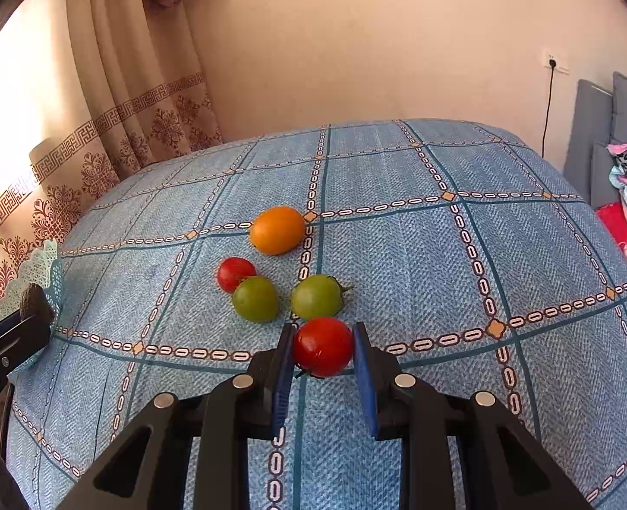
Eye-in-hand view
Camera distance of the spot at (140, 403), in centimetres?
13.4 cm
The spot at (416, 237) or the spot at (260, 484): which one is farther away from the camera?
the spot at (416, 237)
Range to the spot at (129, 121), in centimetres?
52.2 cm
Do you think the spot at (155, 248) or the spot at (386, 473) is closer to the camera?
the spot at (386, 473)
